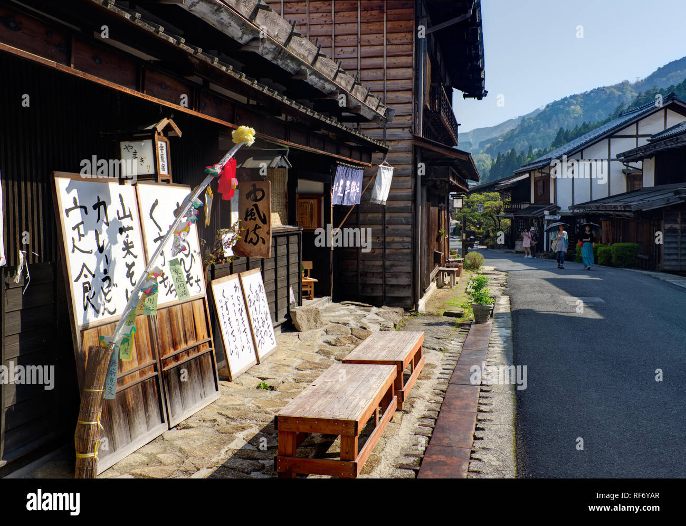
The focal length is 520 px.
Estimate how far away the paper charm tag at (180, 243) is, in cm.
607.8
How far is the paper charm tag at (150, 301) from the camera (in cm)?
521.9
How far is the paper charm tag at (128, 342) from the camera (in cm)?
499.6
